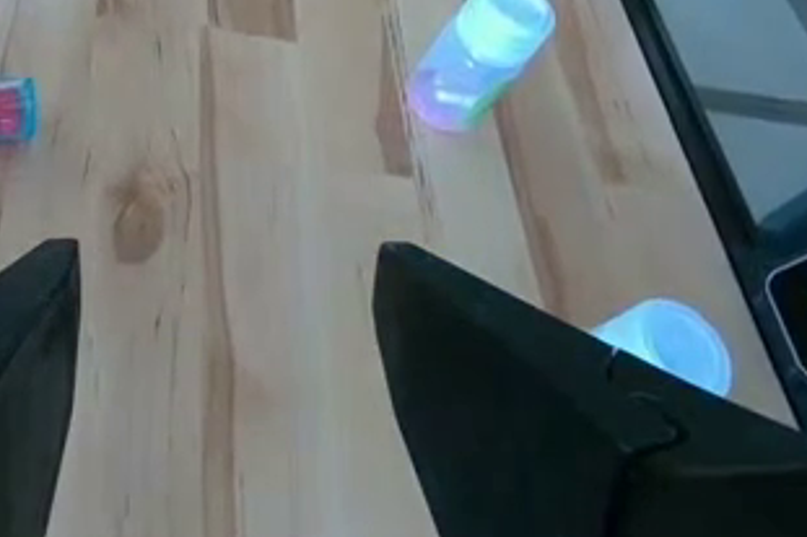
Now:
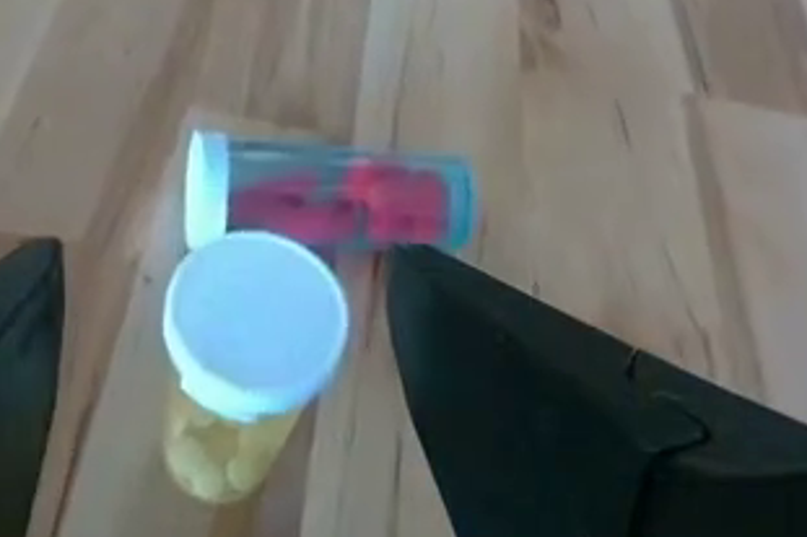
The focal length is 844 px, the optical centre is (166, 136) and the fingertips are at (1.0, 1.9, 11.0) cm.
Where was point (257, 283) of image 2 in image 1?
out of view
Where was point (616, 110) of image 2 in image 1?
[156, 40]
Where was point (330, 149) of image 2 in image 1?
out of view
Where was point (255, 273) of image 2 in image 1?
out of view
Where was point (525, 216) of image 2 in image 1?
[86, 116]
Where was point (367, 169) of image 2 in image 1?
out of view
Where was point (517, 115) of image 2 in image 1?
[89, 47]
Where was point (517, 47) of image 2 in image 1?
out of view
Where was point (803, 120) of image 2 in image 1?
[273, 41]
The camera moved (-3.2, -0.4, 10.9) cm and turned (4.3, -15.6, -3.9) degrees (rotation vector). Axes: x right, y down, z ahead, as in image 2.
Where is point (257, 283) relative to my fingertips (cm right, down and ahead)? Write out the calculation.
In image 1: out of view, so can't triangulate
Depth by eye ≈ 12.4 cm
Right of the camera = (x - centre x) · depth / focal length = (257 - 166) · 12.4 / 844 = 1.3 cm
Down from the camera = (y - centre y) · depth / focal length = (283 - 136) · 12.4 / 844 = 2.2 cm
Offset = (right, down, depth) - fingertips = (1.3, 2.2, 12.4) - (1.0, 1.9, 11.0) = (0.3, 0.3, 1.4) cm
If I closed now, would that point be between the fingertips? maybe
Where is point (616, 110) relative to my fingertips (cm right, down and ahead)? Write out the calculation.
In image 1: (156, 40)
Lens distortion: small
With the camera's turn undone = (156, 40) rotated by (-4.3, 15.6, 3.9) degrees = (395, 109)
Parallax in x = 395 - 616 = -221 px
Pixels from centre = 395 - 166 = 229 px
Depth = (focal length · move right - pixels from centre · move ahead) / parallax = (844 · (-3.2) - 229 · 10.9) / (-221) = (-2700.8 - 2496.1) / (-221) = -5196.9 / (-221) = 23.5 cm
Right of the camera = (x - centre x) · depth / focal length = (616 - 166) · 23.5 / 844 = 12.5 cm
Down from the camera = (y - centre y) · depth / focal length = (110 - 136) · 23.5 / 844 = -0.7 cm
Offset = (right, down, depth) - fingertips = (12.5, -0.7, 23.5) - (1.0, 1.9, 11.0) = (11.5, -2.6, 12.5) cm
If I closed now, would that point be between the fingertips? no
